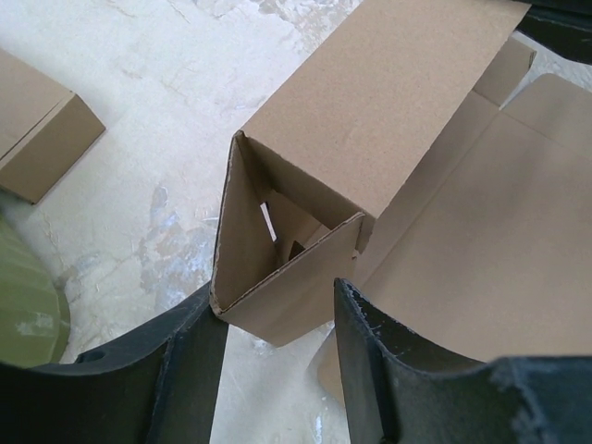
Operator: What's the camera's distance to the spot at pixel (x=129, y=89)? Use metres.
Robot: 0.348 m.
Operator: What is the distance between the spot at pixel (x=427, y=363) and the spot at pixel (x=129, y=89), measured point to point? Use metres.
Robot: 0.375 m.
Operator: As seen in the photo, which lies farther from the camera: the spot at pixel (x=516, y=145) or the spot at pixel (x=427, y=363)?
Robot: The spot at pixel (x=516, y=145).
